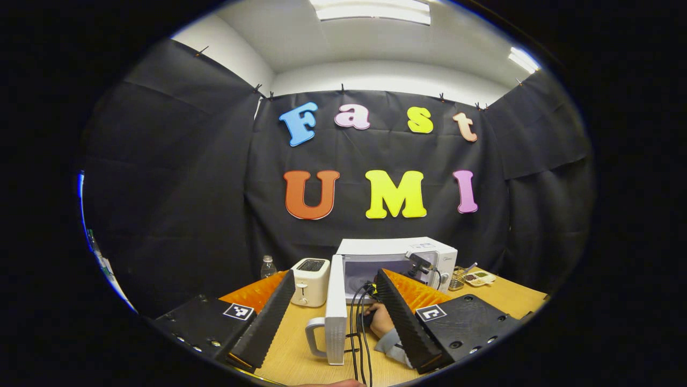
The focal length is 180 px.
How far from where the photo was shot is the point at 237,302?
78mm

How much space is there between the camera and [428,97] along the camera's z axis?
102.7cm

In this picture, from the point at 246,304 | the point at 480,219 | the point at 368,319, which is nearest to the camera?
the point at 246,304

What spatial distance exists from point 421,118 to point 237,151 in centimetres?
124.0

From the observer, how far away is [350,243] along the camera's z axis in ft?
2.233

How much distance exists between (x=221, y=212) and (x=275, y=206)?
0.315 meters

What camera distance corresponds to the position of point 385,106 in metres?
1.023

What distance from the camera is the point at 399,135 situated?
3.231 feet

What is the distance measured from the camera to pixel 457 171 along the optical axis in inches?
36.05

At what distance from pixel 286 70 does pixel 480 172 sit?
272.0 cm

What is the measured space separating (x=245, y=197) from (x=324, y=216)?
50.9 centimetres

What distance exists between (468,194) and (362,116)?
900 millimetres

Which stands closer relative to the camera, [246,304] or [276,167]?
[246,304]

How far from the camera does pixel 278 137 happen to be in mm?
1012

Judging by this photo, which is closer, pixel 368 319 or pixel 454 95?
pixel 368 319

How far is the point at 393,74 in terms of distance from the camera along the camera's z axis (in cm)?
156.5

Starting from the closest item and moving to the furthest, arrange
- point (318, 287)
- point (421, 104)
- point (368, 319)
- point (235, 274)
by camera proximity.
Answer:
point (368, 319) < point (318, 287) < point (235, 274) < point (421, 104)

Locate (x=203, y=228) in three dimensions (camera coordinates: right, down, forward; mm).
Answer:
(-678, 180, 631)

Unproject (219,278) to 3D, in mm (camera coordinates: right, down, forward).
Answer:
(-649, 498, 643)

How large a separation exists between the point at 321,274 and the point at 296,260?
1.509 feet

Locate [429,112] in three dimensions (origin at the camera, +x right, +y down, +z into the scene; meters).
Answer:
(0.654, -0.704, 1.007)

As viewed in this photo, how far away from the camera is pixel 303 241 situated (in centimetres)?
90.3

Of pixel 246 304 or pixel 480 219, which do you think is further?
pixel 480 219
